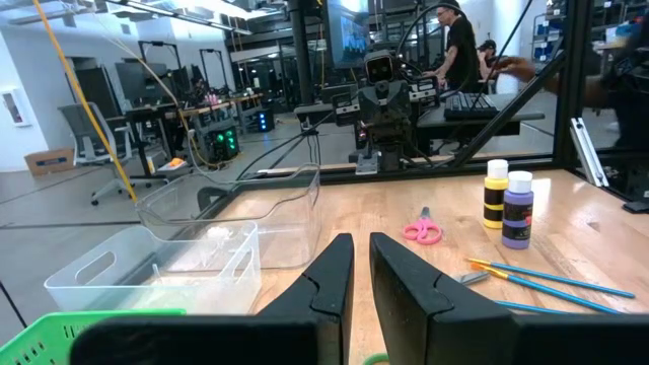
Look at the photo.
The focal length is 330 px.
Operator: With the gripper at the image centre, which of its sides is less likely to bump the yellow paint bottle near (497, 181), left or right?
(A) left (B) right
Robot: (A)
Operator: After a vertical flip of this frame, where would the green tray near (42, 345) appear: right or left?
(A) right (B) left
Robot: (B)
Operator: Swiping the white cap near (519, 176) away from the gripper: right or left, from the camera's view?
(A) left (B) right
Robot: (B)
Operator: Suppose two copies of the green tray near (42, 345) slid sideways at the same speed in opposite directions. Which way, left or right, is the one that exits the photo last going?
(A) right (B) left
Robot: (A)
